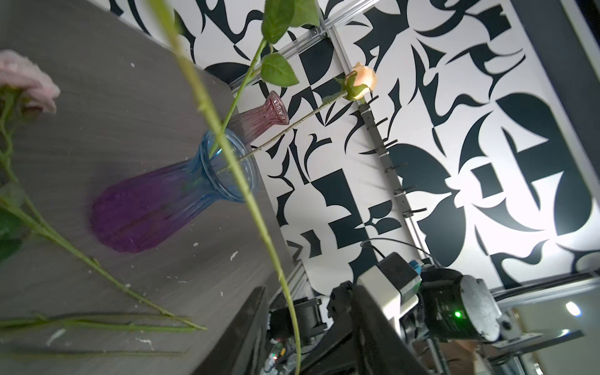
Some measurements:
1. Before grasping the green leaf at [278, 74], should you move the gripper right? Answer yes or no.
No.
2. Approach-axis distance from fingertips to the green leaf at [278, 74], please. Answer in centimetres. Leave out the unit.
19.4
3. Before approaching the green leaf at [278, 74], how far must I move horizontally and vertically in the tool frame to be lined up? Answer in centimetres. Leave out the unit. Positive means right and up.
[-2.9, 8.1]
